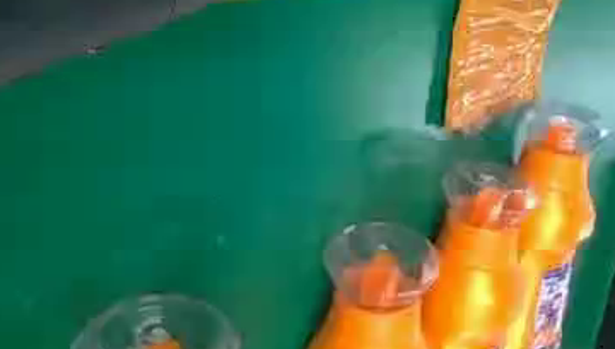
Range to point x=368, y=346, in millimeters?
397 millimeters
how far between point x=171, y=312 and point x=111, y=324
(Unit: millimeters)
24 millimeters
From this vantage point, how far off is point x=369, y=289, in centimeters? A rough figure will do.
39 centimeters
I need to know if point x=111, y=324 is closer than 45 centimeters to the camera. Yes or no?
yes
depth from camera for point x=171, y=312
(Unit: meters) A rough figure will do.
0.32 meters
